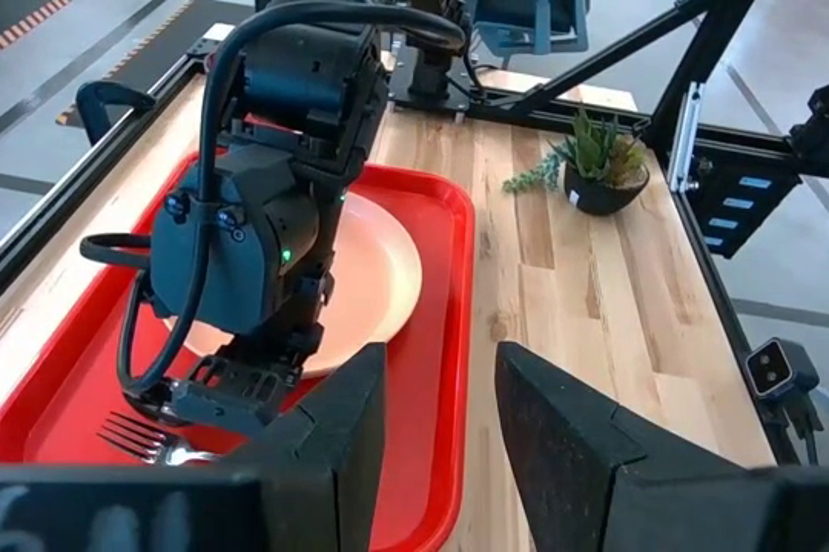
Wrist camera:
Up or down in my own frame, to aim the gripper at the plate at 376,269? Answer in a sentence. Move down.
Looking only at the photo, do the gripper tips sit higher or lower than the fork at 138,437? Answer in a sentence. In the photo, the gripper tips appear higher than the fork at 138,437.
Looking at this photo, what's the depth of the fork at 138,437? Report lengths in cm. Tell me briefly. 38.5cm from the camera.
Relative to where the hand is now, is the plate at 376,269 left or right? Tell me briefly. Left, no doubt.
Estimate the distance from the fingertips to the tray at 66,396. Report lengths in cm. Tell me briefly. Estimated at 41.6cm.
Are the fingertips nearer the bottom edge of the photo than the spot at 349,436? No.
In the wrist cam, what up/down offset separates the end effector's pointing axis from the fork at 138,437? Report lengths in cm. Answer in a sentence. You need 19.2cm down.
